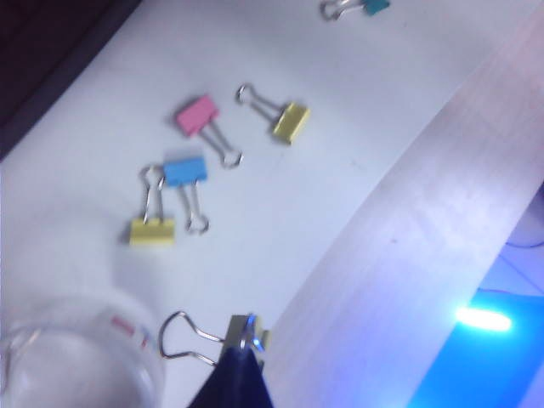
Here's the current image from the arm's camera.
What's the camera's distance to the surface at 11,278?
0.225 metres
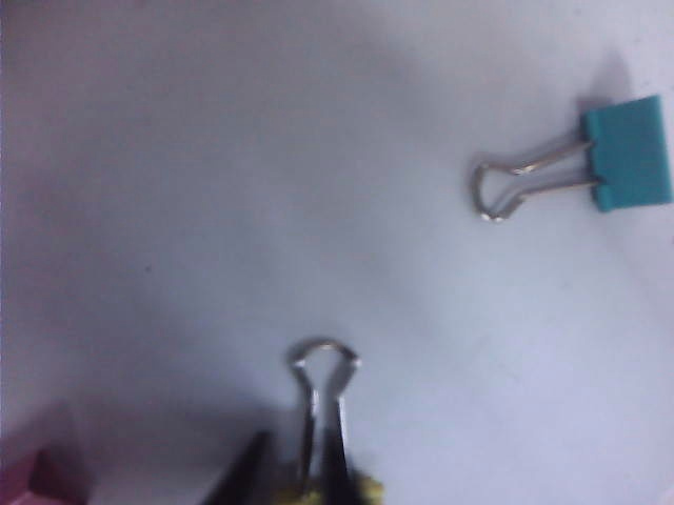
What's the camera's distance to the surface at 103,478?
0.093 metres
